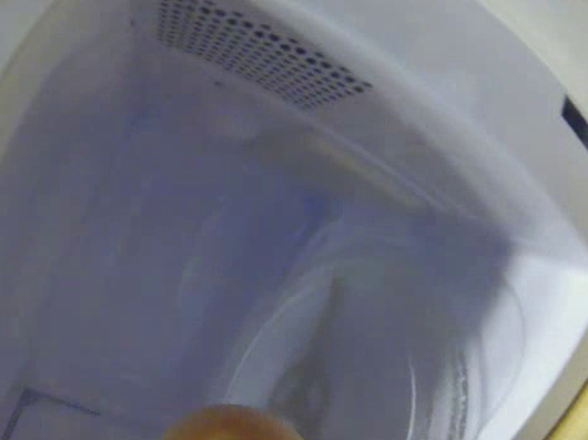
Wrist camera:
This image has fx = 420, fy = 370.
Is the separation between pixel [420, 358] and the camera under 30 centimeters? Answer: yes
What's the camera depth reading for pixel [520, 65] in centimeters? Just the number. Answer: 9.4
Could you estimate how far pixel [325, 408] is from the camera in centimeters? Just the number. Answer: 20.0
